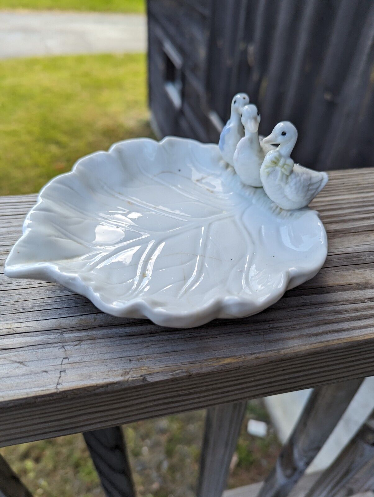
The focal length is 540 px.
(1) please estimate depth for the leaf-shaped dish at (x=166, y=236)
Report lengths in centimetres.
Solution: 31.9
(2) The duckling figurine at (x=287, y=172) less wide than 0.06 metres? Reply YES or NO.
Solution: YES
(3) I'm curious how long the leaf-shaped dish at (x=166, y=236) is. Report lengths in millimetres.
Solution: 178
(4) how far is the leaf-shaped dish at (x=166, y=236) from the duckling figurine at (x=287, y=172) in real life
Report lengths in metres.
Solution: 0.080
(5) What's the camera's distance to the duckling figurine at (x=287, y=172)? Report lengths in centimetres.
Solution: 31.6
